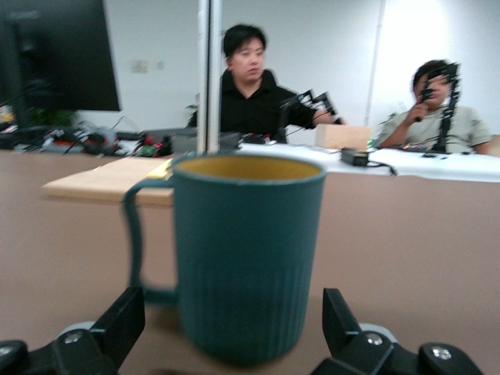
- what correction lines the end effector up with the cup? horizontal and vertical
Measure in centimetres. Answer in JSON. Count right and down as positive.
- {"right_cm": 0.8, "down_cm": -3.6}
